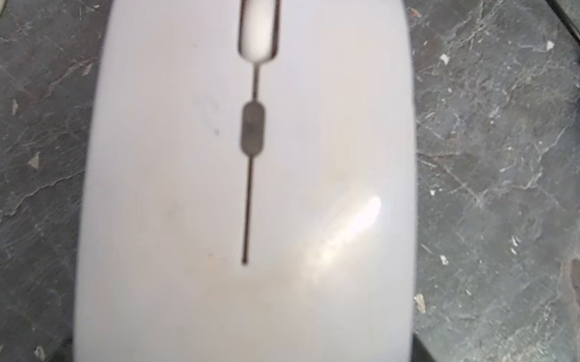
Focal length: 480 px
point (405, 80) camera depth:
0.09 m
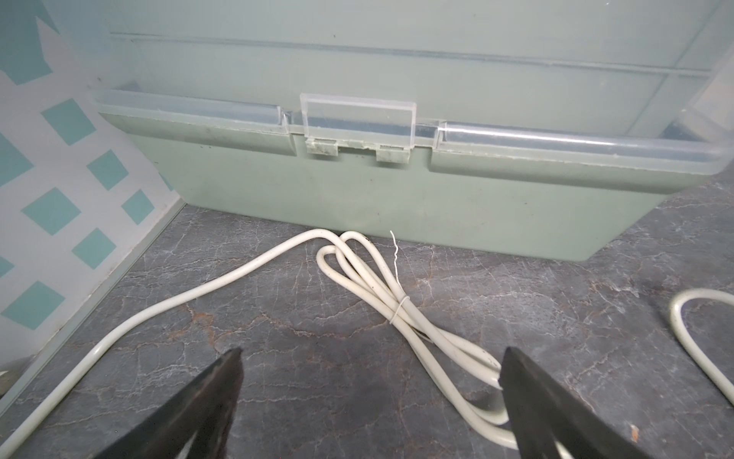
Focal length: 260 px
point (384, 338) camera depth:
0.19 m
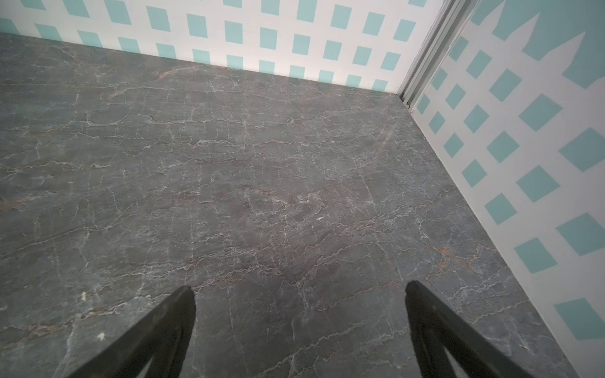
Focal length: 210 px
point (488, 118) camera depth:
0.32 m
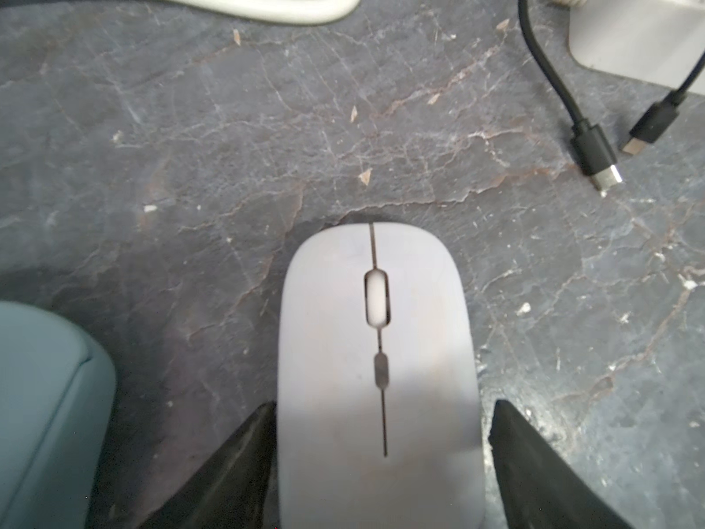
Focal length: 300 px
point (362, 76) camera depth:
0.11 m
